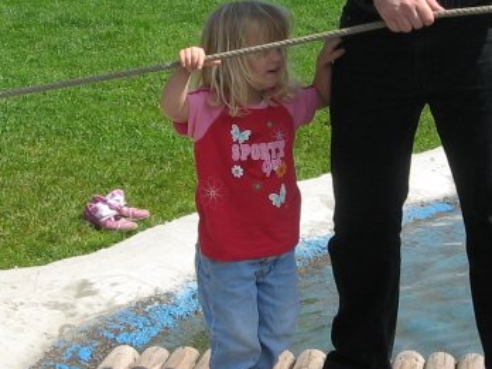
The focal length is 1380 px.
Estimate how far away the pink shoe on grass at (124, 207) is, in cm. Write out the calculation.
Edges: (109, 191), (145, 219)
Physical size ≈ 18.8 cm
Size in the image = sqrt((145 - 109)^2 + (219 - 191)^2) = 46 px
Depth = focal length * physical size / size in the image = 1380 * 18.8 / 46 = 564.0 cm
